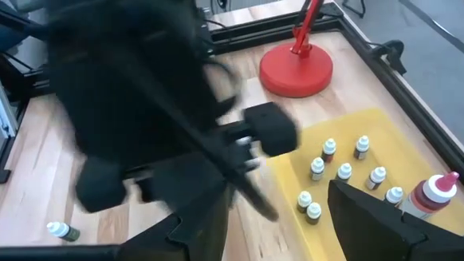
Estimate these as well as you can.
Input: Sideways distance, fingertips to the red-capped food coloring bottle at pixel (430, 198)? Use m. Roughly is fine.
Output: right by 0.18
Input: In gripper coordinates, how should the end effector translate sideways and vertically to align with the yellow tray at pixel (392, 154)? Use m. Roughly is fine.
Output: right by 0.21; down by 0.10
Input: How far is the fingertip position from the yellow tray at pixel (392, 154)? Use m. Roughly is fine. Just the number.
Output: 0.37
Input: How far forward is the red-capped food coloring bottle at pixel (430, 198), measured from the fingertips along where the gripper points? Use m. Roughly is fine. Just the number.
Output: 0.15
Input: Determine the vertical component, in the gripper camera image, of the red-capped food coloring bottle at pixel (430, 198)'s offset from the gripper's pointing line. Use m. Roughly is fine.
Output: down by 0.10
